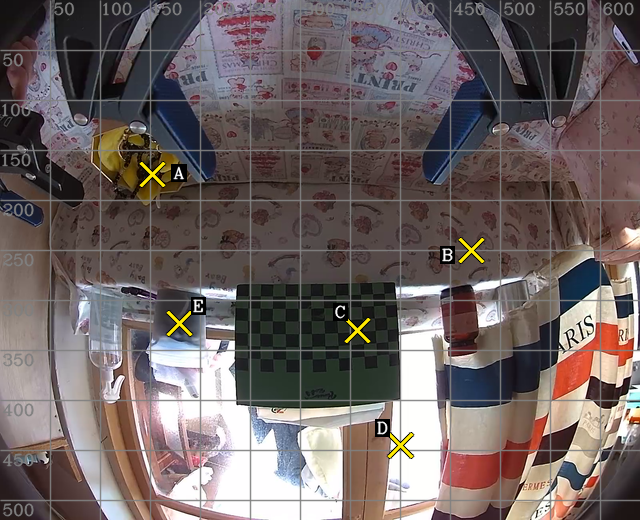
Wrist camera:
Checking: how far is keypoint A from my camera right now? 0.222 meters
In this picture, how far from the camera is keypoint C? 0.240 meters
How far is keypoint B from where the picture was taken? 0.303 meters
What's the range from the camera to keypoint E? 0.277 meters
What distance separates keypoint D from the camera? 0.395 meters
